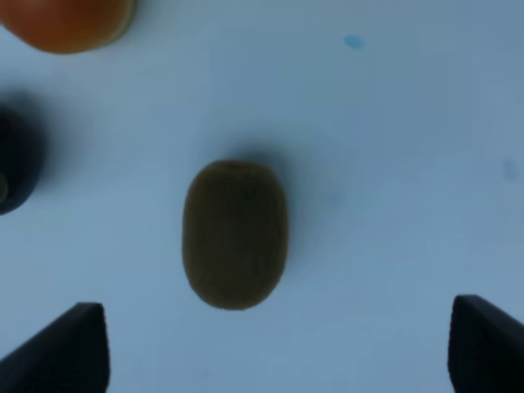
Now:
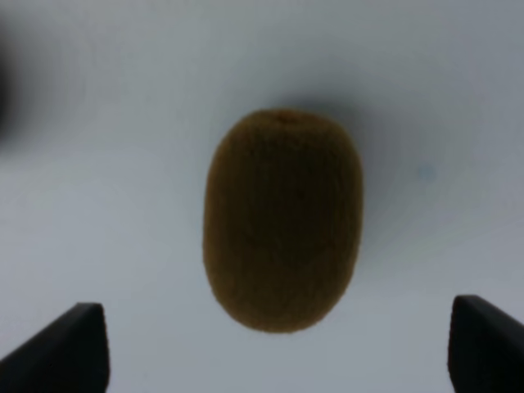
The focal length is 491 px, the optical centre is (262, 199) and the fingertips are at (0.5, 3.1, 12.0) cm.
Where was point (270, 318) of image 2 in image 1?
[227, 298]
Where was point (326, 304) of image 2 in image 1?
[266, 289]
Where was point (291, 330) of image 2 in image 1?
[242, 307]
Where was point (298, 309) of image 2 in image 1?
[246, 292]
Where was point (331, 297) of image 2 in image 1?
[269, 284]
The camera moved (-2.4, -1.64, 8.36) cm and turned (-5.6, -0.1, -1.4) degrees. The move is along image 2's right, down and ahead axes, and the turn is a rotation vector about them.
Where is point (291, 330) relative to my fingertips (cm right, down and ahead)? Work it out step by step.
Same point in image 1: (242, 307)
Lens distortion: small
With the camera's turn undone = (242, 307) rotated by (5.6, 0.1, 1.4) degrees = (241, 257)
Disparity in y = 257 - 330 = -73 px
Pixels from centre = 257 - 199 = 58 px
Depth = (focal length * move down - pixels from centre * move ahead) / disparity = (491 * (-1.64) - 58 * 8.36) / (-73) = (-805.24 - 484.88) / (-73) = -1290.12 / (-73) = 17.7 cm
Right of the camera = (x - centre x) * depth / focal length = (291 - 262) * 17.7 / 491 = 1.0 cm
Down from the camera = (y - centre y) * depth / focal length = (330 - 199) * 17.7 / 491 = 4.7 cm
From the fingertips = (right, down, depth) - fingertips = (1.0, 4.7, 17.7) - (0.5, 3.1, 12.0) = (0.5, 1.6, 5.7) cm
If I closed now, would that point be between the fingertips? no
